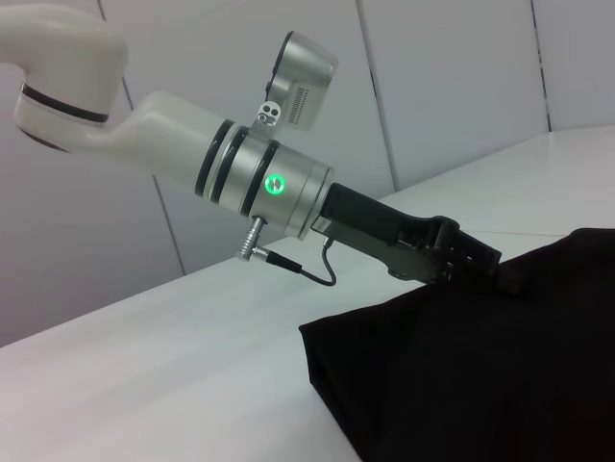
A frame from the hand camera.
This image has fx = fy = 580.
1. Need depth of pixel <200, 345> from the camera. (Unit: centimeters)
Roughly 53.5 centimeters.
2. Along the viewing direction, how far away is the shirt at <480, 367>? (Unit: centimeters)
Estimated at 35.1 centimeters.
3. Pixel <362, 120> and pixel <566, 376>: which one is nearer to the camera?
The nearer one is pixel <566, 376>.
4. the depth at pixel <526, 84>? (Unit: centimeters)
Close to 116.4 centimeters.
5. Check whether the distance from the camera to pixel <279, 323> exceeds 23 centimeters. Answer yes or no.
Yes.
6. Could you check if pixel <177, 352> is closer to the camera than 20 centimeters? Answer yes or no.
No.
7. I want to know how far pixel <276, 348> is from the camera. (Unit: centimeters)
48.2 centimeters from the camera.
